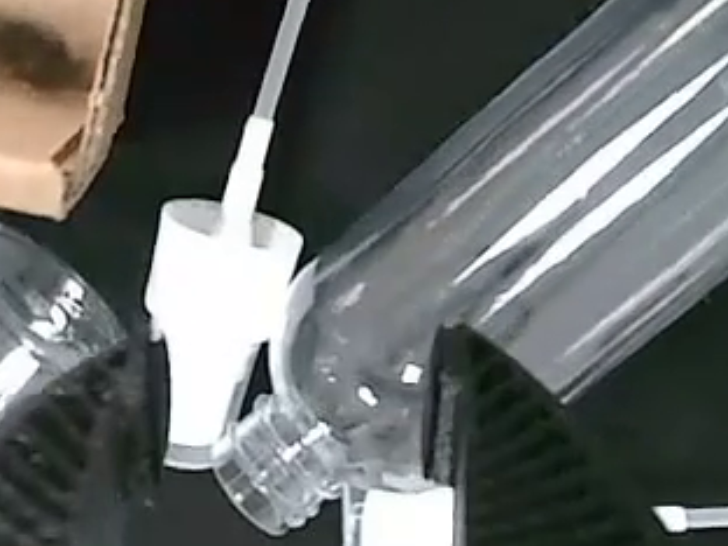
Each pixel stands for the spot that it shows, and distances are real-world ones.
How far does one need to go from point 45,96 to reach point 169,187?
26 millimetres

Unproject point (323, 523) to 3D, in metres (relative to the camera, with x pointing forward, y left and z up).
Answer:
(0.195, 0.008, -0.045)

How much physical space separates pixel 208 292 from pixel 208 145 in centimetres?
2.8

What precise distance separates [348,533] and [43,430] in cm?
8.4

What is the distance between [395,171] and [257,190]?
0.023m

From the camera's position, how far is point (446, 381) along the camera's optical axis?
0.126m

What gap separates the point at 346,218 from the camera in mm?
180

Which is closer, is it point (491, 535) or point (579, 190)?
point (491, 535)

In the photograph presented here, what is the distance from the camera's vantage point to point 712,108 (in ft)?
0.472

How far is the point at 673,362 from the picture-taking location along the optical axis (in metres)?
0.195

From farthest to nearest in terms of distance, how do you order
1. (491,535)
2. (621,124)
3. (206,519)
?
1. (206,519)
2. (621,124)
3. (491,535)

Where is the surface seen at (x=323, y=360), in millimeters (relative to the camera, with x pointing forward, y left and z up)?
(155, 6, -13)

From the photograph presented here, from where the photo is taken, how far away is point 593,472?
10.9cm

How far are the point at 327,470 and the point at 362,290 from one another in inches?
1.14

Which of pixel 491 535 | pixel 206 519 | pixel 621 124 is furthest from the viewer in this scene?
pixel 206 519

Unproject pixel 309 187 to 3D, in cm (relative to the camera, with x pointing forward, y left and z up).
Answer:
(17.8, 0.9, 1.4)

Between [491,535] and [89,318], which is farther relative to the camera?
[89,318]

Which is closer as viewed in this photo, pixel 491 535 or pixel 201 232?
pixel 491 535

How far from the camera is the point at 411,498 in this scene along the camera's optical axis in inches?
6.99

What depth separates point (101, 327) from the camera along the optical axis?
0.168 meters

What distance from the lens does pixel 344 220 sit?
0.180 metres

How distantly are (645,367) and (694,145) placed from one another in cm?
6.0

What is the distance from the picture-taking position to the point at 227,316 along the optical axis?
0.161 meters
